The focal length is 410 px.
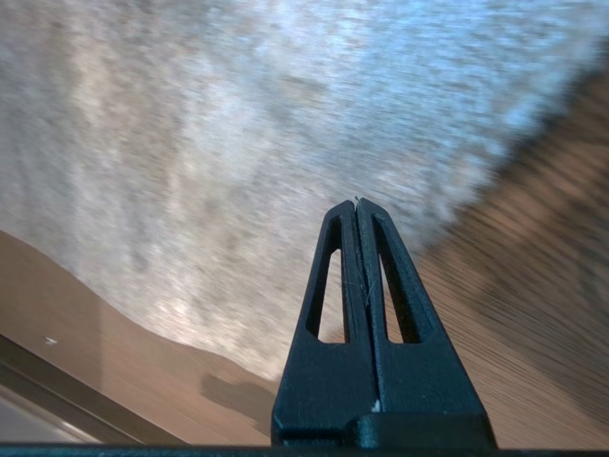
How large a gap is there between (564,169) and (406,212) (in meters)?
0.061

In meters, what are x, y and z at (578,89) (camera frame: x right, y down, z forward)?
(0.090, -0.045, 0.129)

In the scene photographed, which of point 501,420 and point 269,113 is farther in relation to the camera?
point 501,420

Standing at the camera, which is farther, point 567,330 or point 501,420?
point 501,420

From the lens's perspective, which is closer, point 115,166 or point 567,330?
point 567,330

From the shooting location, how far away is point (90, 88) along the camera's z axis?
8.34 inches

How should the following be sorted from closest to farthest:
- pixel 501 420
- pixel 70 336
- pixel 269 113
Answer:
pixel 269 113 → pixel 501 420 → pixel 70 336

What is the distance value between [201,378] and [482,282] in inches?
14.35

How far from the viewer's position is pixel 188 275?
0.291 meters

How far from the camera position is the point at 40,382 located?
2.153 ft

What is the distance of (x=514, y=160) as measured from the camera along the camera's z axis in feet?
0.507

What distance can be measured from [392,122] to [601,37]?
6.7cm

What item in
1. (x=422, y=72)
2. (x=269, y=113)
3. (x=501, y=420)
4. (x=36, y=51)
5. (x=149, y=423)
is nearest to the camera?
(x=422, y=72)

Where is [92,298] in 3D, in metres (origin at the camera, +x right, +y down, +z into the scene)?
(-0.218, 0.073, 0.430)

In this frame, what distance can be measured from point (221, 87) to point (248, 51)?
0.023m

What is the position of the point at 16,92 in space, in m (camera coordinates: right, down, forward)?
(-0.164, -0.077, 0.240)

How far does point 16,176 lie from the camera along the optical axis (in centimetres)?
30.5

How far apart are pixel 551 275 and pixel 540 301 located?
0.019 metres

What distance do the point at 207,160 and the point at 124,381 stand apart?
504 mm

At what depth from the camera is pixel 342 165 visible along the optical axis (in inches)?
6.77

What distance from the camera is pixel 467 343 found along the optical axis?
0.780 ft

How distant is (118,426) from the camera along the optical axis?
25.86 inches

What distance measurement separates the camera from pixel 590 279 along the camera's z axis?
175 mm
